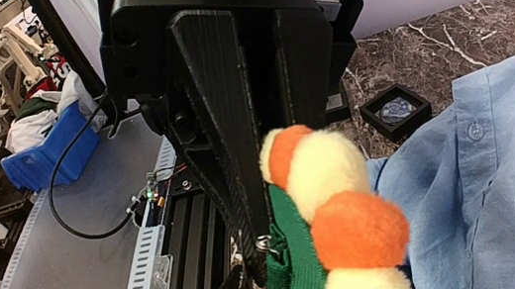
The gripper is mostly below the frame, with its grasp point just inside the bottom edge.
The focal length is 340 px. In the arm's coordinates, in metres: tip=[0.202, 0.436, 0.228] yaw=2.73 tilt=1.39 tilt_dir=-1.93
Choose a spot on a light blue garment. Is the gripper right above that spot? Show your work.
Light blue garment: at (506, 185)
Where the gripper would land: (299, 279)
Error right in the picture ≈ 0.104 m
Error up in the picture ≈ 0.063 m
Picture right, in the arm's axes = (cos(yaw), sin(yaw)) = (cos(2.73), sin(2.73)) = (-0.916, 0.400)
Picture up, in the arm's axes = (-sin(yaw), cos(yaw)) = (-0.400, -0.916)
Move = error right * picture right + error up * picture up = 0.104 * (-0.916, 0.400) + 0.063 * (-0.400, -0.916) = (-0.120, -0.016) m
Target = tip + move = (0.202, 0.436) + (-0.120, -0.016) = (0.082, 0.420) m
Distance to move = sqrt((-0.120)^2 + (-0.016)^2) = 0.121 m
Lined up (within 0.02 m)? 0.121 >= 0.02, so no
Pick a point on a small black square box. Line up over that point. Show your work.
Small black square box: at (398, 111)
Where the gripper would land: (299, 279)
Error right in the picture ≈ 0.078 m
Error up in the picture ≈ 0.294 m
Picture right, in the arm's axes = (cos(yaw), sin(yaw)) = (cos(2.73), sin(2.73)) = (-0.916, 0.400)
Picture up, in the arm's axes = (-sin(yaw), cos(yaw)) = (-0.400, -0.916)
Move = error right * picture right + error up * picture up = 0.078 * (-0.916, 0.400) + 0.294 * (-0.400, -0.916) = (-0.189, -0.238) m
Target = tip + move = (0.202, 0.436) + (-0.189, -0.238) = (0.013, 0.198) m
Distance to move = sqrt((-0.189)^2 + (-0.238)^2) = 0.304 m
Lined up before moving (within 0.02 m)? 0.304 >= 0.02, so no
